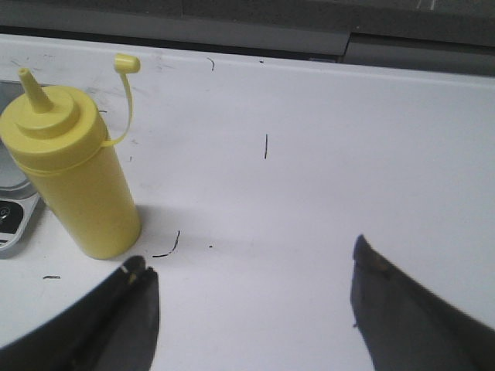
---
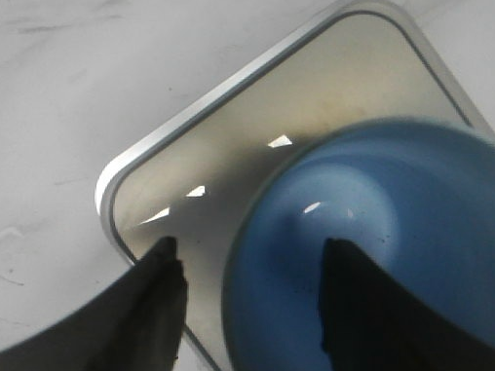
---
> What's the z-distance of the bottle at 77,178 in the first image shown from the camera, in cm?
About 25.5 centimetres.
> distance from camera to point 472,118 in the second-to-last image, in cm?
About 48.6 centimetres.
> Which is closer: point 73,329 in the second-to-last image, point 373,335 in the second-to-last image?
Point 73,329 in the second-to-last image.
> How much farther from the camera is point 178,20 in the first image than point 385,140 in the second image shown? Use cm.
36.0 centimetres.
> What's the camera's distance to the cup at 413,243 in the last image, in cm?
About 15.3 centimetres.
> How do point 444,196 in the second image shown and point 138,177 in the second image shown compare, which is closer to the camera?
Point 444,196 in the second image shown.
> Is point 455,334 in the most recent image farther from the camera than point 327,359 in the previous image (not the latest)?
No.
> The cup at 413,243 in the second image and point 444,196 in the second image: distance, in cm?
About 2.0 centimetres.
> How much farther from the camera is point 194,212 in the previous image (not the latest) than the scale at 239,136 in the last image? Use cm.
21.9 centimetres.
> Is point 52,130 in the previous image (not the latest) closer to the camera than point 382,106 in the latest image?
No.
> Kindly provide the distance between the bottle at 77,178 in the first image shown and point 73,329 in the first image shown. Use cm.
About 20.0 centimetres.
